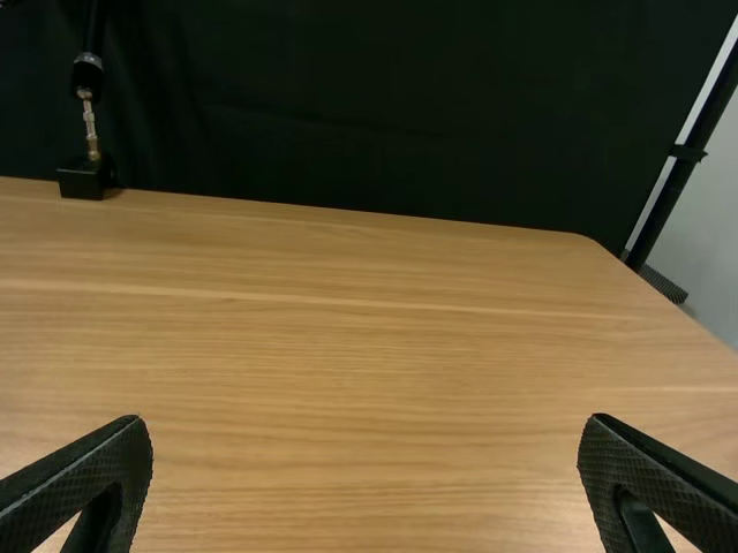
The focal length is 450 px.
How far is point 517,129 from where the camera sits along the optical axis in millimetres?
674

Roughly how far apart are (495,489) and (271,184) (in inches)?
21.43

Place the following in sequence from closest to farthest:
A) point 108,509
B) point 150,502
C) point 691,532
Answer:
point 691,532 < point 108,509 < point 150,502

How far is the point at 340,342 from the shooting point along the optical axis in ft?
1.215

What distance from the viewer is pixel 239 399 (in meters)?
0.302

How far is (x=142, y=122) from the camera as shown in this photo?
2.064ft

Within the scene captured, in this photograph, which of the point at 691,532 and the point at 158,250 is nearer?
the point at 691,532

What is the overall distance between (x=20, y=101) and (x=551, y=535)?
0.764 meters

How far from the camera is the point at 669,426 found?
342 millimetres

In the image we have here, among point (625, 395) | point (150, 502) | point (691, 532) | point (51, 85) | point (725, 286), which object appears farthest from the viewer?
point (725, 286)

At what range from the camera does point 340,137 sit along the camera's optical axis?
0.661m

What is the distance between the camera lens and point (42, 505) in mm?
65

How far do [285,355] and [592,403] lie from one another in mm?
244

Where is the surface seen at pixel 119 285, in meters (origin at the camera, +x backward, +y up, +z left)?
(-0.393, -0.006, 0.214)

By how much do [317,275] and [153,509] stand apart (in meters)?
0.266

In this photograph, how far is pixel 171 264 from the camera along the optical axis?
434mm

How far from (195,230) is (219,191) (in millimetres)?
205

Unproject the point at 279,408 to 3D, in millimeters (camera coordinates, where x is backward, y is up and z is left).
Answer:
(-301, -88, 55)

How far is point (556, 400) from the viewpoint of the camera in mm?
349

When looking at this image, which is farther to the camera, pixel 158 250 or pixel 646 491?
pixel 158 250

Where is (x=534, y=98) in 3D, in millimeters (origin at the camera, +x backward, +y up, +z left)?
(-653, 265, -254)

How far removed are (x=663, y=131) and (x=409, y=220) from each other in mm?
438

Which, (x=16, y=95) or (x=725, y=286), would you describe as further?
(x=725, y=286)
